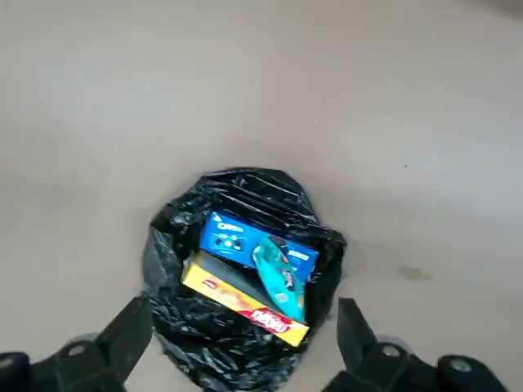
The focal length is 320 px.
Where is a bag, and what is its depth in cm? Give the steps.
Location: (176, 245)
Endpoints: (168, 356), (310, 200)
Span in pixels = sqrt((310 - 168)**2 + (356 - 200)**2) = 211 px
Physical span ~ 34.5 cm
Depth = focal length * physical span / span in pixels = 320 * 34.5 / 211 = 52.3 cm
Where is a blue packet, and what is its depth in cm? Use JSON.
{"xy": [233, 238], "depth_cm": 49.0}
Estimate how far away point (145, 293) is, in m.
0.532
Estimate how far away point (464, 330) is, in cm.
59.3
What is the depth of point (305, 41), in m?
0.501
